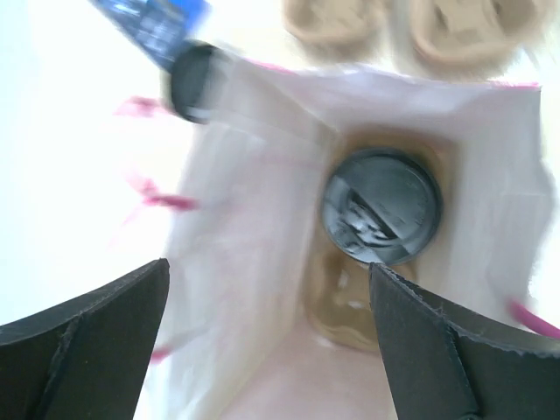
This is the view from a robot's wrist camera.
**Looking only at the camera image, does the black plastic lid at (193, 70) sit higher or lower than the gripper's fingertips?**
higher

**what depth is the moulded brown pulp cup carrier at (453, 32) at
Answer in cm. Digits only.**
33

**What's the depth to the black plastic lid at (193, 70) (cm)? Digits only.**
43

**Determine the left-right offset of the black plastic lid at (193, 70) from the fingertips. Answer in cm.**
left: 11

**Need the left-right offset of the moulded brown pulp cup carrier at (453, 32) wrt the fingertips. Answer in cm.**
right: 18

